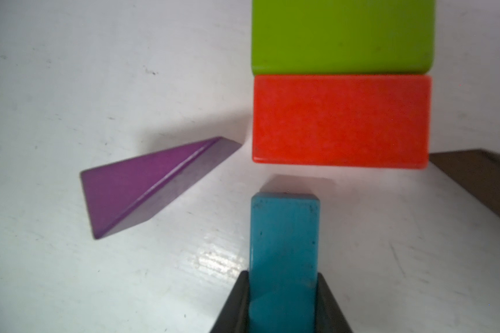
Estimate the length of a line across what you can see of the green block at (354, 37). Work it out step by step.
Physical size ≈ 6.0 cm
Opposite edges: (252, 37), (434, 37)
Apparent size = 434 - 252 = 182 px
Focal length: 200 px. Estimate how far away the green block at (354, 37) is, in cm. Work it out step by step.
Distance = focal length × physical size / apparent size = 200 × 6.0 / 182 = 6.6 cm
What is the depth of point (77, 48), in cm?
10.1
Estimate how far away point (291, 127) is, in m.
0.068
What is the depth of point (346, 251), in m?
0.097
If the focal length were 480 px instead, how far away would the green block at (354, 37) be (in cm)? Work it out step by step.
Distance = focal length × physical size / apparent size = 480 × 6.0 / 182 = 15.8 cm
